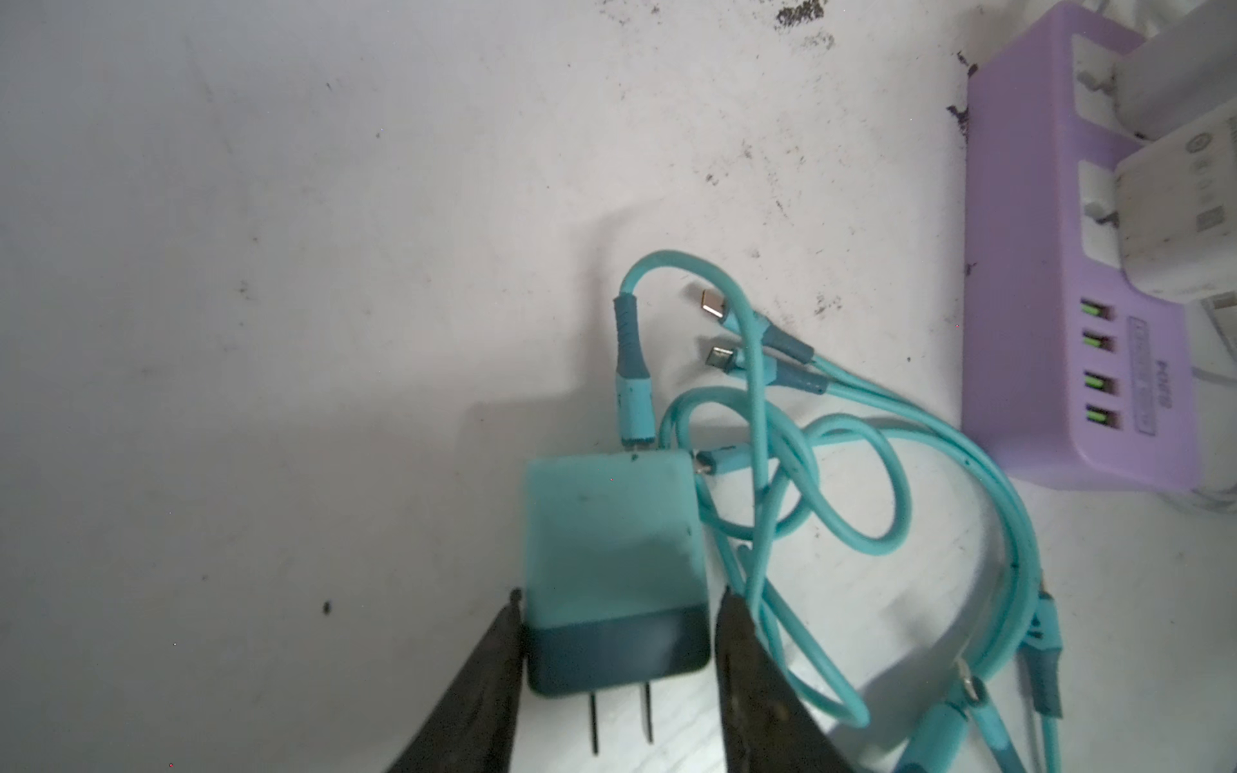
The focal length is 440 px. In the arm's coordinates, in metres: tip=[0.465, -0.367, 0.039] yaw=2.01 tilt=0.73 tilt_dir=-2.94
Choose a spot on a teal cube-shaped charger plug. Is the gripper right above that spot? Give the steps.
Teal cube-shaped charger plug: at (616, 600)
Going straight down, the gripper lands at: (612, 628)
Error right in the picture ~ 0.000 m
Error up in the picture ~ 0.007 m
Picture right, in the arm's axes = (cos(yaw), sin(yaw)) = (cos(2.01), sin(2.01)) = (-0.425, 0.905)
Picture up, in the arm's axes = (-sin(yaw), cos(yaw)) = (-0.905, -0.425)
Move = error right * picture right + error up * picture up = 0.000 * (-0.425, 0.905) + 0.007 * (-0.905, -0.425) = (-0.006, -0.003) m
Goal = tip + move = (0.465, -0.367) + (-0.006, -0.003) = (0.459, -0.370) m
Length of the move = sqrt((-0.006)**2 + (-0.003)**2) = 0.007 m
Lined up (within 0.02 m)? 0.007 < 0.02, so yes
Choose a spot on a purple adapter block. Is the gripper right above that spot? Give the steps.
Purple adapter block: at (1071, 436)
Going straight down, the gripper lands at: (612, 628)
Error right in the picture ~ 0.129 m
Error up in the picture ~ 0.039 m
Picture right, in the arm's axes = (cos(yaw), sin(yaw)) = (cos(2.01), sin(2.01)) = (-0.425, 0.905)
Picture up, in the arm's axes = (-sin(yaw), cos(yaw)) = (-0.905, -0.425)
Move = error right * picture right + error up * picture up = 0.129 * (-0.425, 0.905) + 0.039 * (-0.905, -0.425) = (-0.090, 0.100) m
Goal = tip + move = (0.465, -0.367) + (-0.090, 0.100) = (0.375, -0.267) m
Length of the move = sqrt((-0.090)**2 + 0.100**2) = 0.135 m
Lined up (within 0.02 m)? 0.135 >= 0.02, so no
